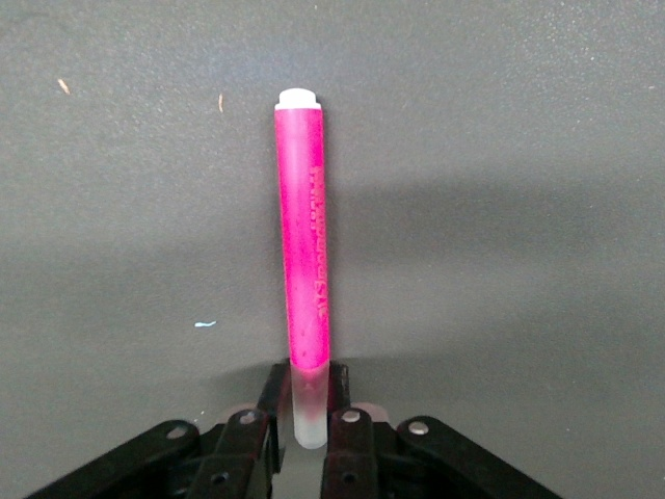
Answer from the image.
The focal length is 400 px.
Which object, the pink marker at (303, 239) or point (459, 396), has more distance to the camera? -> point (459, 396)
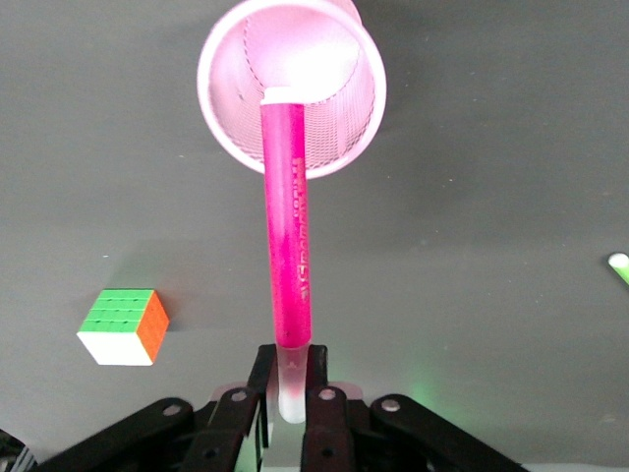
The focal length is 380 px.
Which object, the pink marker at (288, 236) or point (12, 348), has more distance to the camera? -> point (12, 348)
